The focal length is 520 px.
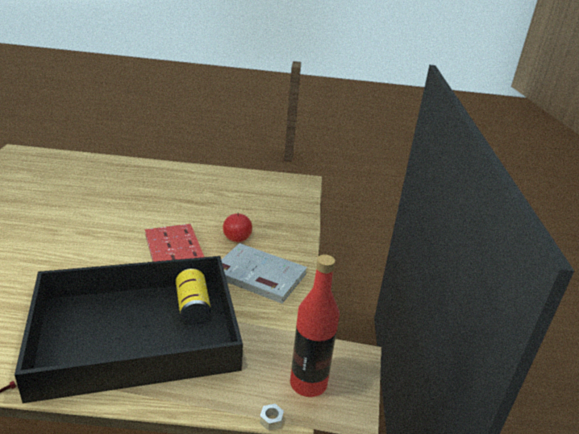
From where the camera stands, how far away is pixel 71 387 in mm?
948

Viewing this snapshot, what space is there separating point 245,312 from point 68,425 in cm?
85.1

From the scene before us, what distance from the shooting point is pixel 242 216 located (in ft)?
4.647

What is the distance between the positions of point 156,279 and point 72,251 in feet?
0.907

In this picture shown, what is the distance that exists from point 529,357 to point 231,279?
27.96 inches

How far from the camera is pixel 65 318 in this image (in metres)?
1.128

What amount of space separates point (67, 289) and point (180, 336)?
29.4 centimetres

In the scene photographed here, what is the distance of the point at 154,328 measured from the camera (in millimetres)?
1123

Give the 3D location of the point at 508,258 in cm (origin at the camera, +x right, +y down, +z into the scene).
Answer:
(36.9, 7.1, 86.4)

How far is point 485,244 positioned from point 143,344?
0.717 m

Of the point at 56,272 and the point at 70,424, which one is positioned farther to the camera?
the point at 70,424

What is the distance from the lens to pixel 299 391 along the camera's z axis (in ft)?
3.271

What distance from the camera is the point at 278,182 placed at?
5.810 ft

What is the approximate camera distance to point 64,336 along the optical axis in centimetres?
108.4

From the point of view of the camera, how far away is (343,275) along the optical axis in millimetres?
2405

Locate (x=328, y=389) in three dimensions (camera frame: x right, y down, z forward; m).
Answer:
(0.078, 0.342, 1.017)

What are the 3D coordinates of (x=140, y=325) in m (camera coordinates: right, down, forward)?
(-0.323, 0.236, 1.126)

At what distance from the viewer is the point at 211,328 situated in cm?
113.4

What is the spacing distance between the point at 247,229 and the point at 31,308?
560 millimetres
